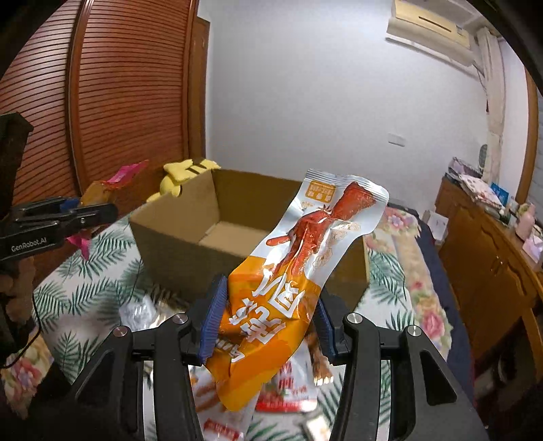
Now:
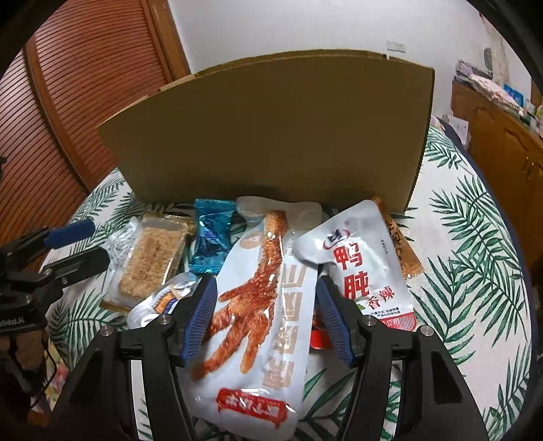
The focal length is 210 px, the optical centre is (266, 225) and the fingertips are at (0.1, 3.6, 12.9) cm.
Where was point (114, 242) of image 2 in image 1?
[132, 311]
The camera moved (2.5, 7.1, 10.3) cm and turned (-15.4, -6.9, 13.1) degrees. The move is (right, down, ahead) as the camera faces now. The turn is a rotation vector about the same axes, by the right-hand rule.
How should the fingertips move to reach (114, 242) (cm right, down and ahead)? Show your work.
Same point in image 1: (132, 311)
Lens distortion: significant, but it mostly cancels in the depth
Without the rotation = (132, 311) rotated by (15.4, 6.9, -13.1) degrees = (187, 269)
Shift in x = 187 - 114 = 73 px
Pixels from centre = 187 - 266 = -79 px
Depth = (focal length · move right - pixels from centre · move ahead) / shift = (210 · 2.5 - (-79) · 10.3) / 73 = (525 - (-813.7)) / 73 = 1338.7 / 73 = 18.3 cm
Right of the camera ≈ -16.3 cm
Down from the camera ≈ 1.8 cm
Offset = (right, down, depth) - fingertips = (-16.3, 1.8, 18.3) - (0.1, 3.6, 12.9) = (-16.4, -1.8, 5.4) cm
Between the fingers? no
